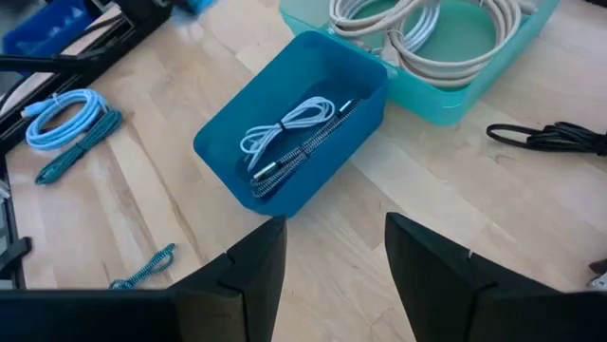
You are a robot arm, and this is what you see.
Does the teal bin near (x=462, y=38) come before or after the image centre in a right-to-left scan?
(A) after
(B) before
B
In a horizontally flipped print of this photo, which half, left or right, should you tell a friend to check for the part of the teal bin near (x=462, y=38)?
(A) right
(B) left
B
